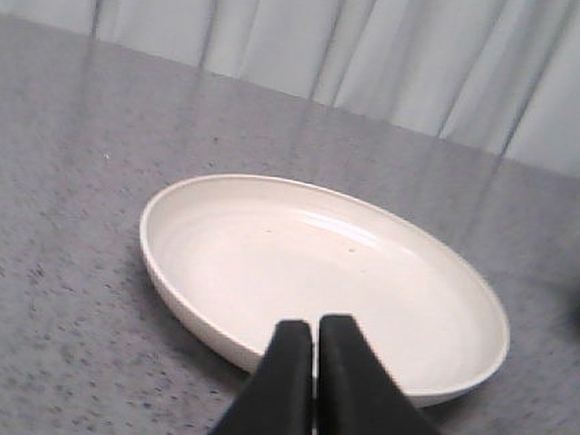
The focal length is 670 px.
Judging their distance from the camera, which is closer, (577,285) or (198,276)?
(198,276)

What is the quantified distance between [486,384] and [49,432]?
0.210m

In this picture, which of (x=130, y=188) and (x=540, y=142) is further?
(x=540, y=142)

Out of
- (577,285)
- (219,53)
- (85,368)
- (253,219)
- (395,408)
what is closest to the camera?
(395,408)

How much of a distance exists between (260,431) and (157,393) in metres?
0.197

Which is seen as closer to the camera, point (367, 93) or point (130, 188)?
point (130, 188)

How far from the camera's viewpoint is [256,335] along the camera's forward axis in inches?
12.18

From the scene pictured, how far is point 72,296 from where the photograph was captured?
307mm

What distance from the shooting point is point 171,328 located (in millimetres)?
304

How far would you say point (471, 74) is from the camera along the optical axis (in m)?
0.745

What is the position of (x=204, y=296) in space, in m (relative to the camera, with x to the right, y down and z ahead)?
(-0.041, 0.038, 0.323)

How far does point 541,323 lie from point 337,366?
0.362 meters

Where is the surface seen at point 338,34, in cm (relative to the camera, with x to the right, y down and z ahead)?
(5.4, -20.6, 74.2)

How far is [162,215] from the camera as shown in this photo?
0.353m

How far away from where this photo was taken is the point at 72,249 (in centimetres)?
34.0

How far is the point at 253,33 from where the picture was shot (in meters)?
0.725

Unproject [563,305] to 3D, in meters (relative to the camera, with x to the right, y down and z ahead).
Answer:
(0.186, 0.061, 0.455)

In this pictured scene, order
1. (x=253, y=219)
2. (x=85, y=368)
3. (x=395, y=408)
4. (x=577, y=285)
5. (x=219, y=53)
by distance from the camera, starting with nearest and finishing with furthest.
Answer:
(x=395, y=408), (x=85, y=368), (x=253, y=219), (x=577, y=285), (x=219, y=53)

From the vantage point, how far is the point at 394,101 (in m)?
0.769

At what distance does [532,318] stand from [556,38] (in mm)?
439

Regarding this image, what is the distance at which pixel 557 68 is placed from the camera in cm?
74.3

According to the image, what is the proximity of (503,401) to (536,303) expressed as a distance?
0.133 metres
